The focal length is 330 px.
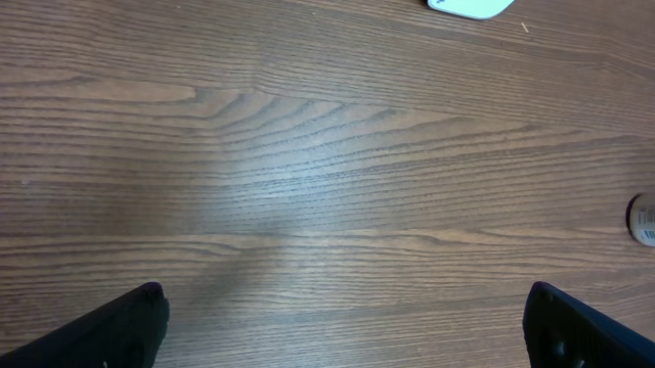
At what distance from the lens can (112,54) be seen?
0.261 meters

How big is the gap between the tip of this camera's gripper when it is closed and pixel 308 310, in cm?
21.8

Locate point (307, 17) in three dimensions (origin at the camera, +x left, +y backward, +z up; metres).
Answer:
(0.020, -0.309, 0.157)

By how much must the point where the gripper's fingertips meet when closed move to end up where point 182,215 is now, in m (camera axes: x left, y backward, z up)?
(0.118, -0.176, 0.009)

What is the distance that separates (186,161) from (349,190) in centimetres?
14.5

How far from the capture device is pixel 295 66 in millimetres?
304

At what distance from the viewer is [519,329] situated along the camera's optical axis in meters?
0.084

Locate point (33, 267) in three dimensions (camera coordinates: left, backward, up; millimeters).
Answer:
(216, -241, -60)

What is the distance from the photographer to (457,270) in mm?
345

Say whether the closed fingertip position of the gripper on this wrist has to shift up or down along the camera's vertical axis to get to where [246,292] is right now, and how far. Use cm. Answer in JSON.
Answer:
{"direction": "down", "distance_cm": 5.8}

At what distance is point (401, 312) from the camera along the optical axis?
12.78 inches

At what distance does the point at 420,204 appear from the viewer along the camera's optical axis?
336mm

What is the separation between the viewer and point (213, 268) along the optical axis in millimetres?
276

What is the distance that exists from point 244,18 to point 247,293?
0.789ft

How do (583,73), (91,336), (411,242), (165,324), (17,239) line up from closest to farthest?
(91,336)
(165,324)
(17,239)
(411,242)
(583,73)

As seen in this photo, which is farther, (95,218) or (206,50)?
(206,50)

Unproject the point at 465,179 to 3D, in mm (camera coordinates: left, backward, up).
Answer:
(-145, -352, 6)

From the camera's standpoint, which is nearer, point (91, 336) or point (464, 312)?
point (91, 336)

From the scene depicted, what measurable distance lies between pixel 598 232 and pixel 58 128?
569 millimetres

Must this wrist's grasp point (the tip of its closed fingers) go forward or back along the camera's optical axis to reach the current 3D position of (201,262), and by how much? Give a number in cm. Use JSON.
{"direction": "forward", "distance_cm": 17.9}

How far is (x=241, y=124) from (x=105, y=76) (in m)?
0.109

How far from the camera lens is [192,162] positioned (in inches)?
10.84

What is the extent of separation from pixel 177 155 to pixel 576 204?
0.445m

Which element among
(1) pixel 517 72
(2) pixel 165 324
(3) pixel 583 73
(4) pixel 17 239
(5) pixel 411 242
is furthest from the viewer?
(3) pixel 583 73

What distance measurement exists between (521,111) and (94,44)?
42.3cm

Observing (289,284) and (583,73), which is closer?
(289,284)

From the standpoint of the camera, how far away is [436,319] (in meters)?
0.336
